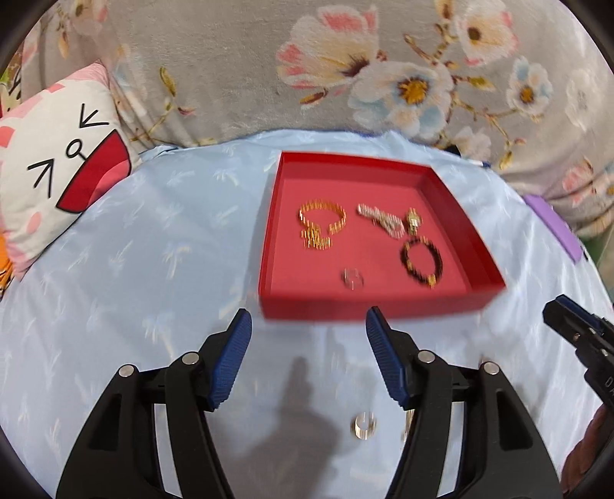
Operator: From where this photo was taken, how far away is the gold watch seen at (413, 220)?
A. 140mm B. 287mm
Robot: B
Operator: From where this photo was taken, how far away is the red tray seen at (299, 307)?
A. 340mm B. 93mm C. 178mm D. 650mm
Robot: C
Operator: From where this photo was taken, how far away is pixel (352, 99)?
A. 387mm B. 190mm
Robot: A
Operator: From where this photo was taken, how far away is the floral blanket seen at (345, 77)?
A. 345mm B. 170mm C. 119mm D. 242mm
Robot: A
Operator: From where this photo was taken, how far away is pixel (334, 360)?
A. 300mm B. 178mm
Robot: B
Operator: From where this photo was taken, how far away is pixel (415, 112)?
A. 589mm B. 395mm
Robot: B
